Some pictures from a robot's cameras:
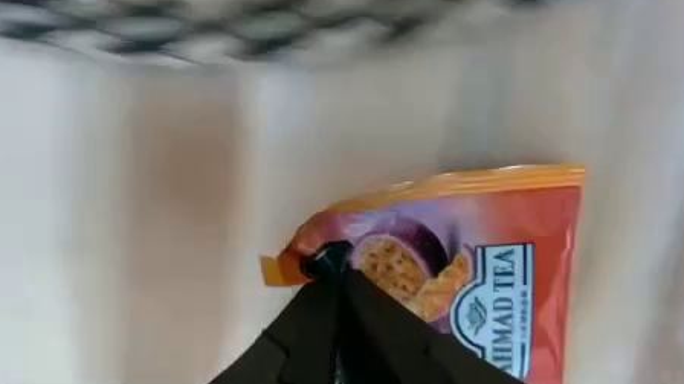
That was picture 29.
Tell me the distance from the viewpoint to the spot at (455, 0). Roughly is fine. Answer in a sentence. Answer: It's 99 mm away.
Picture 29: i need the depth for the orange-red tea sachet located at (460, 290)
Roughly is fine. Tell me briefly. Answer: Estimated at 110 mm.
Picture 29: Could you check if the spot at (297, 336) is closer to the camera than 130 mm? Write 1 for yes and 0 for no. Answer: 1
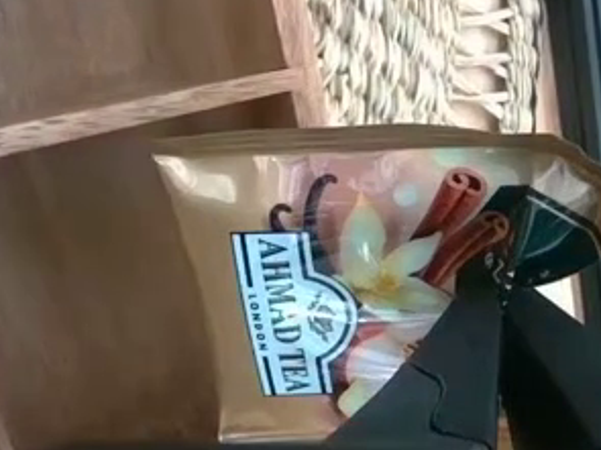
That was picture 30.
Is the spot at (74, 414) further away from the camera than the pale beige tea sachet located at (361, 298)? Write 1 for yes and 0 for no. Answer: 1
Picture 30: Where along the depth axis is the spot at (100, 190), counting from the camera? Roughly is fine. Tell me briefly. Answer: 152 mm from the camera.
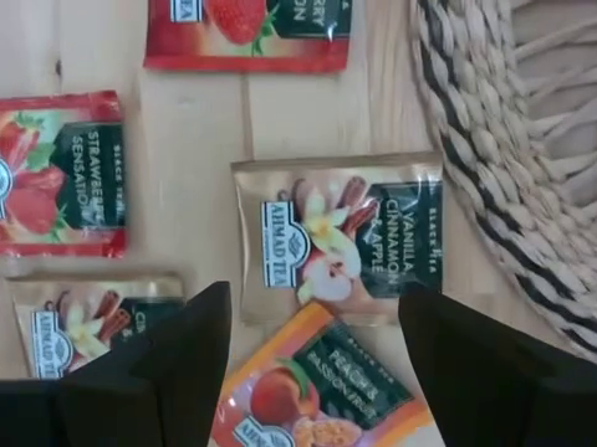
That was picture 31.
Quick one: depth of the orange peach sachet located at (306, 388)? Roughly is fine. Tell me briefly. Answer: 162 mm, roughly.
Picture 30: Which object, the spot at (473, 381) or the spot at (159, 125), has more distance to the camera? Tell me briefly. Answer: Looks like the spot at (159, 125).
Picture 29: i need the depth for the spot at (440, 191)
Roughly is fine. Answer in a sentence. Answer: The camera is 106 mm from the spot at (440, 191).
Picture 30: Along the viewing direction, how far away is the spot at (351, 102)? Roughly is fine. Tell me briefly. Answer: Close to 210 mm.
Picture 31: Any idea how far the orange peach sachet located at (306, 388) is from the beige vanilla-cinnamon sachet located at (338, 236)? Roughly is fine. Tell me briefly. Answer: Close to 63 mm.
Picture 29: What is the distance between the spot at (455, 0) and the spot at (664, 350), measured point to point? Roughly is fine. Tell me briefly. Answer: Roughly 98 mm.
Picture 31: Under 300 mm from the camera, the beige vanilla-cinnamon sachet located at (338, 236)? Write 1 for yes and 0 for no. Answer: 1
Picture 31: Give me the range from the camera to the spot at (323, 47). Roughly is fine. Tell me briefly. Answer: Depth: 145 mm.
